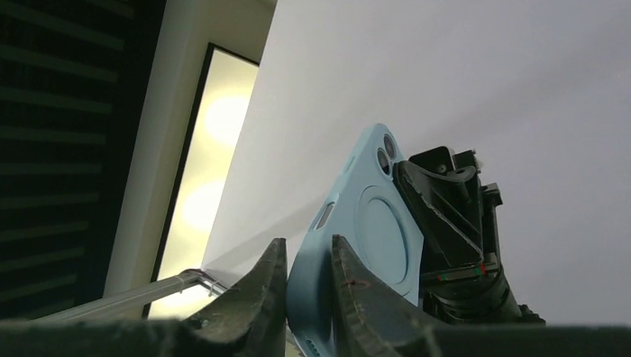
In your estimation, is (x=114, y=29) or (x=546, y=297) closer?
(x=546, y=297)

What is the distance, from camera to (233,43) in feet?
8.50

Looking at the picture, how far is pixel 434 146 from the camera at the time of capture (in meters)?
0.74

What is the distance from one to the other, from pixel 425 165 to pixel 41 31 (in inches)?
73.00

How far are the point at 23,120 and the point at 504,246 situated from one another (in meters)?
1.90

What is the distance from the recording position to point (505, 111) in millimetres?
690

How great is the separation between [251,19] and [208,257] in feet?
6.97

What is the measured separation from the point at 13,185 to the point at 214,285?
4.394 ft

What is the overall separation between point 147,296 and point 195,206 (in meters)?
1.90

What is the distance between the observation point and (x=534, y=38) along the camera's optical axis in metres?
0.67

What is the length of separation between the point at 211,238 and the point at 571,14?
87.6 centimetres

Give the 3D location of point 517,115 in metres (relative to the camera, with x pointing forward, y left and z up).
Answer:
(0.681, -0.354, 0.109)

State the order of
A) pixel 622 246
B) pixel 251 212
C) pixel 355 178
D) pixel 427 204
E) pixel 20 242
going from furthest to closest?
pixel 20 242 → pixel 251 212 → pixel 622 246 → pixel 427 204 → pixel 355 178

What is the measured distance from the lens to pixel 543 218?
0.67m

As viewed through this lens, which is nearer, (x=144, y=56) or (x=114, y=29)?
(x=114, y=29)

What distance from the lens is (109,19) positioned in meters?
1.81

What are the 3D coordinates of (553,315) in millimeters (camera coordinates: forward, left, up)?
(668, -419, -242)

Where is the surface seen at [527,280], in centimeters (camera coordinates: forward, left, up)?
(68.3, -37.9, -18.3)

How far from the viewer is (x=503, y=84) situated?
0.69m

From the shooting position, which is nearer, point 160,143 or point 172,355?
point 172,355

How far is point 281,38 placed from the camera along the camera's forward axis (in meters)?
0.88

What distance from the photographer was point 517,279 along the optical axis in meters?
0.69

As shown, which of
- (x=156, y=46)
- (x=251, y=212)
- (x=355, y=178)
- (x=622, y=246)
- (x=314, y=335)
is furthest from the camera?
(x=156, y=46)
